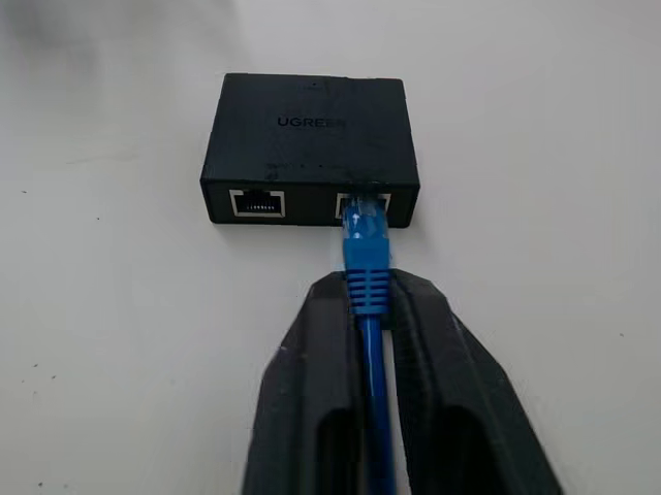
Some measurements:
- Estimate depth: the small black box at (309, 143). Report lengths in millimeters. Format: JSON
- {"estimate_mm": 108}
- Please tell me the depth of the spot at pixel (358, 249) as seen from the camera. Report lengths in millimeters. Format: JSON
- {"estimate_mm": 96}
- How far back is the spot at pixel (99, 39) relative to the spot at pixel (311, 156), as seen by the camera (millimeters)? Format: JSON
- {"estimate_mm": 55}
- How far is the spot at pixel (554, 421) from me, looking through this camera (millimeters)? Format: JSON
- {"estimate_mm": 89}
